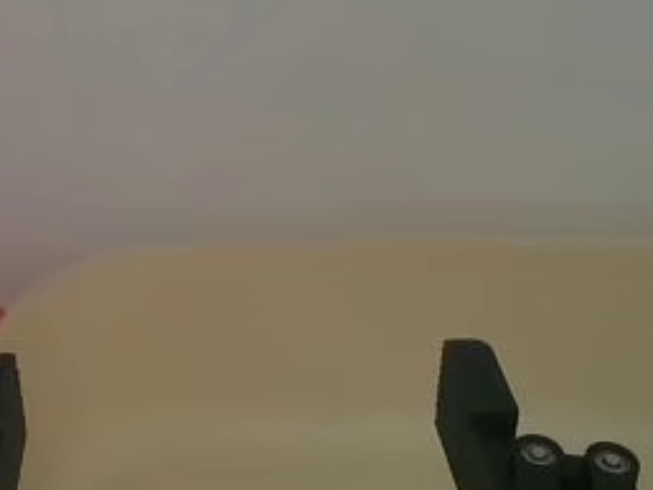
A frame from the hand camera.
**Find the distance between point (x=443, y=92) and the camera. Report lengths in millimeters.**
381

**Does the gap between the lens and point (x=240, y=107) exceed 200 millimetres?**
Yes.

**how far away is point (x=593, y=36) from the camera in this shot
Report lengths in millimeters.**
370

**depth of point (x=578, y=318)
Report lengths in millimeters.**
370

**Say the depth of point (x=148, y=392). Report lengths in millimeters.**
377

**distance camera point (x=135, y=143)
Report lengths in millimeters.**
392

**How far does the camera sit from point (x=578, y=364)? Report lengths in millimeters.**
379

